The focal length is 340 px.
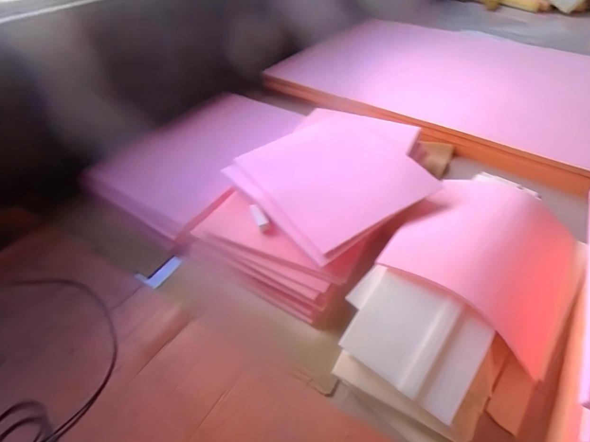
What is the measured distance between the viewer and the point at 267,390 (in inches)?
56.45

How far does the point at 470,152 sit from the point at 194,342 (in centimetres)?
217.2

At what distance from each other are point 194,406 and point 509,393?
4.290 feet

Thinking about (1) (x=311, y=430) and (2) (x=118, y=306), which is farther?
(2) (x=118, y=306)

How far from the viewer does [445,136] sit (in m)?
2.473

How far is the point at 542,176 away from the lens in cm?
220.1

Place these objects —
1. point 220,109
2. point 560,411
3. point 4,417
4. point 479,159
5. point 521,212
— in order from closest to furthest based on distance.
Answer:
point 560,411 < point 4,417 < point 521,212 < point 479,159 < point 220,109

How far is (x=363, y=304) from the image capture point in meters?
1.422

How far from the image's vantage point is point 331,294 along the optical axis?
5.153ft

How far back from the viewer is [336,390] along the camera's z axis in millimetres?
1407

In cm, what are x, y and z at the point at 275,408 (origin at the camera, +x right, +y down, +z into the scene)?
(-7.5, 77.4, 140.5)

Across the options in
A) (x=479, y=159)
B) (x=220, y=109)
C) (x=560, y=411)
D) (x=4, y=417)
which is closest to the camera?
(x=560, y=411)

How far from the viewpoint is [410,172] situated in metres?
2.011

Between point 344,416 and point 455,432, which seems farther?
point 344,416

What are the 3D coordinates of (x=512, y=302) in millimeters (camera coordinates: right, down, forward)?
(991, 370, 1441)

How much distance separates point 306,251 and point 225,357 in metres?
0.630

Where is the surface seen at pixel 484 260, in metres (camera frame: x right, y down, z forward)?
(0.886, 0.182, 1.489)

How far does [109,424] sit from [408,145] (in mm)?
2109

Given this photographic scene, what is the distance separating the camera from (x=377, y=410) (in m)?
1.328

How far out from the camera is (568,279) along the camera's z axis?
1.439m

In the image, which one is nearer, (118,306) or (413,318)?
(413,318)

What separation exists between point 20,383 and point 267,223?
120.7cm

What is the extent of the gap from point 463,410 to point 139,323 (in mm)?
1487
